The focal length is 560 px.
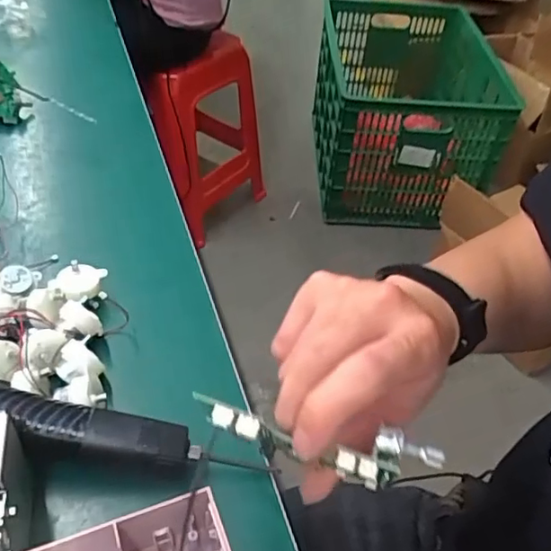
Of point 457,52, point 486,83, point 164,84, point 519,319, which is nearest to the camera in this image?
point 519,319

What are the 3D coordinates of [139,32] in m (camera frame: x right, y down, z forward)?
(-0.286, -0.511, 1.183)

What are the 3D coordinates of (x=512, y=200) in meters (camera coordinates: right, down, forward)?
(0.598, -0.188, 1.419)

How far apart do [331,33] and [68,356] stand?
1730mm

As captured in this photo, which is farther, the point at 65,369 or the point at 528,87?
the point at 528,87

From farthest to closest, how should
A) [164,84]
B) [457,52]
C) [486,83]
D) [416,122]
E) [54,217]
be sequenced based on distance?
[457,52] → [486,83] → [416,122] → [164,84] → [54,217]

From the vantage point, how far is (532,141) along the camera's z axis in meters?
1.675

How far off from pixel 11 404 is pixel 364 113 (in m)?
1.228

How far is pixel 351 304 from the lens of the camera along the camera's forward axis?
0.256 m

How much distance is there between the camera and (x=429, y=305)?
1.078 feet

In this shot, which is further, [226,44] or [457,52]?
[457,52]

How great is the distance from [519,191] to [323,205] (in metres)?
0.529

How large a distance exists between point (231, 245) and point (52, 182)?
38.99 inches

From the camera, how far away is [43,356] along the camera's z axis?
0.397m

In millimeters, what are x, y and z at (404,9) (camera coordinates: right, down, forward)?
(402, -832, 1756)

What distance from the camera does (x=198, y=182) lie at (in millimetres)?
1498

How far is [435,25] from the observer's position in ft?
6.095

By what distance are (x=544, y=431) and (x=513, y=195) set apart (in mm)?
1091

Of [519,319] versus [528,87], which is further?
[528,87]

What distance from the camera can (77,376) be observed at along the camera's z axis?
388 millimetres

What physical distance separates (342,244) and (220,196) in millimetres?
393

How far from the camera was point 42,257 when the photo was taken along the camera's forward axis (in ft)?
1.628

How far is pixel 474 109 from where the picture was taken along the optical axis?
54.80 inches
